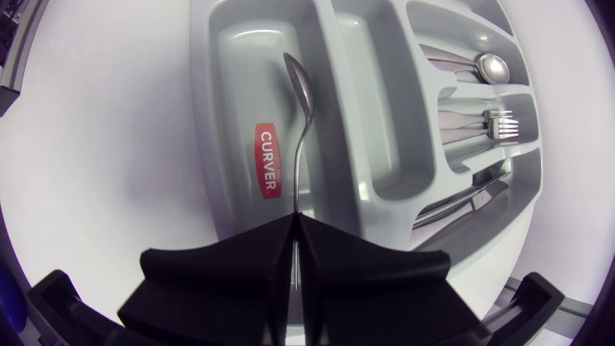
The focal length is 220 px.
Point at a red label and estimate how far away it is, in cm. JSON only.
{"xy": [267, 160], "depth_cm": 12.6}
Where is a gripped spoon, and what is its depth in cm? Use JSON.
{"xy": [306, 94], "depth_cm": 11.0}
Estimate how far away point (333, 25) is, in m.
0.093
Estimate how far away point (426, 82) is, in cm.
10.1
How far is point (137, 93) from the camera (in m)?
0.110
